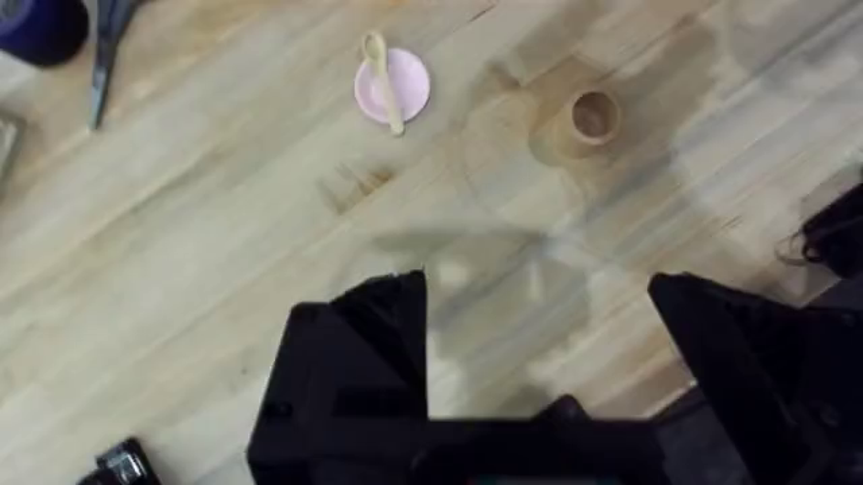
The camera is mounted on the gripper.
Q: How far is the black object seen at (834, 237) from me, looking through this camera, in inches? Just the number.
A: 19.2
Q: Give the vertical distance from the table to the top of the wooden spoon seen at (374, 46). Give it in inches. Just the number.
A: 0.7
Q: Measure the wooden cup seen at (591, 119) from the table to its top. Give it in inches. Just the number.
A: 2.4
